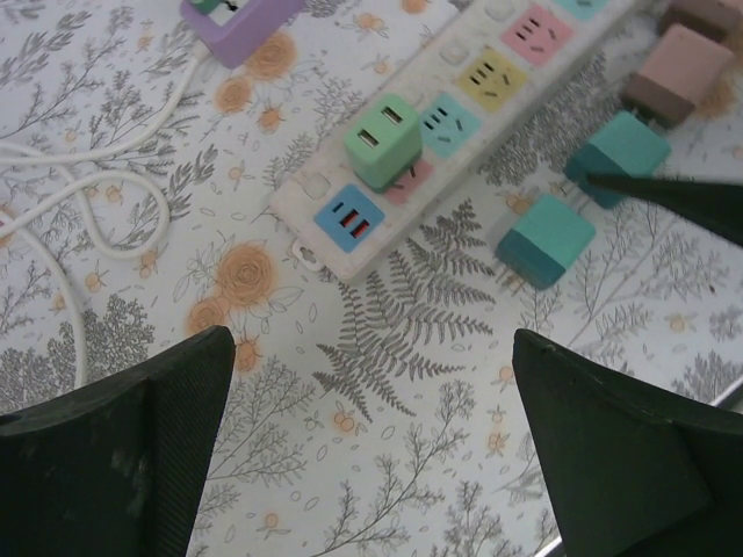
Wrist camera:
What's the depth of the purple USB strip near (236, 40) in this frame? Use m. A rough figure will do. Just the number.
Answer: 0.33
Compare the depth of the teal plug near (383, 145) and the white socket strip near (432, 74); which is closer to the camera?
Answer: teal plug
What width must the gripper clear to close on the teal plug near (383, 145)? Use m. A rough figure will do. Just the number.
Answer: 0.05
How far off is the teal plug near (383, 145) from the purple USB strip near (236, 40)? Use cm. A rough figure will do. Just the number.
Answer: 18
